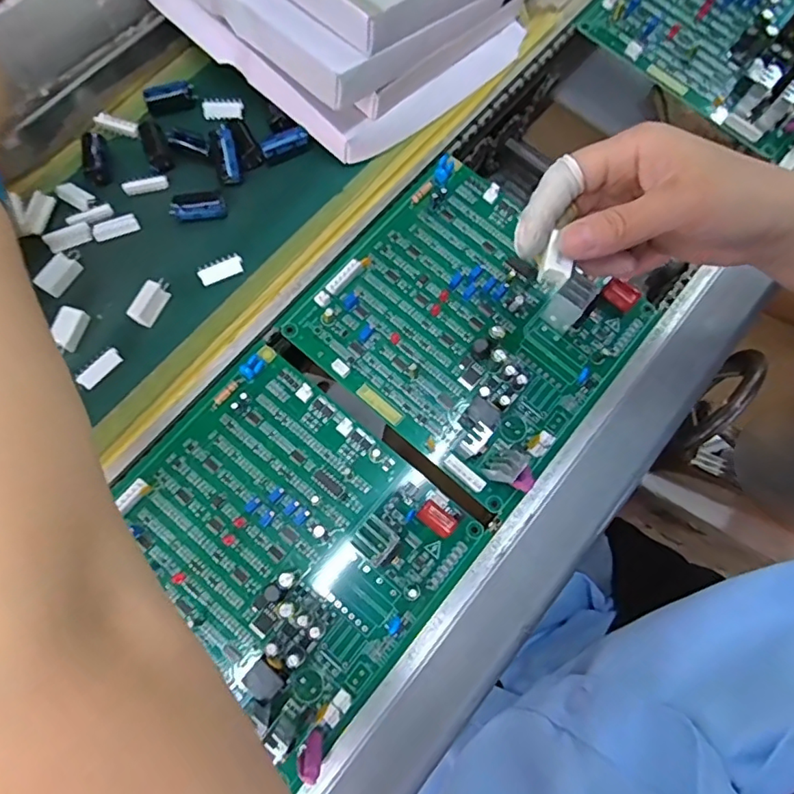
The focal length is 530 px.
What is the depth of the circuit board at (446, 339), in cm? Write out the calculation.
Opposite edges: (353, 246), (573, 429)
Actual size ≈ 18.1 cm
Size in pixels = √((573 - 353)² + (429 - 246)²) = 286 px
Distance = focal length × actual size / size in pixels = 530 × 18.1 / 286 = 33.5 cm
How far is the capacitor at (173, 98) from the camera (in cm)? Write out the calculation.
Opposite edges: (145, 103), (195, 92)
Actual size ≈ 3.5 cm
Size in pixels = √((195 - 145)² + (103 - 92)²) = 51 px
Distance = focal length × actual size / size in pixels = 530 × 3.5 / 51 = 36.4 cm
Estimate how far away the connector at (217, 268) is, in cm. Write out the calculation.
Opposite edges: (198, 278), (243, 261)
Actual size ≈ 3.0 cm
Size in pixels = √((243 - 198)² + (278 - 261)²) = 48 px
Distance = focal length × actual size / size in pixels = 530 × 3.0 / 48 = 33.1 cm
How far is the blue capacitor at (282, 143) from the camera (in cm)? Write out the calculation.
Opposite edges: (262, 154), (309, 136)
Actual size ≈ 3.4 cm
Size in pixels = √((309 - 262)² + (154 - 136)²) = 50 px
Distance = focal length × actual size / size in pixels = 530 × 3.4 / 50 = 36.0 cm
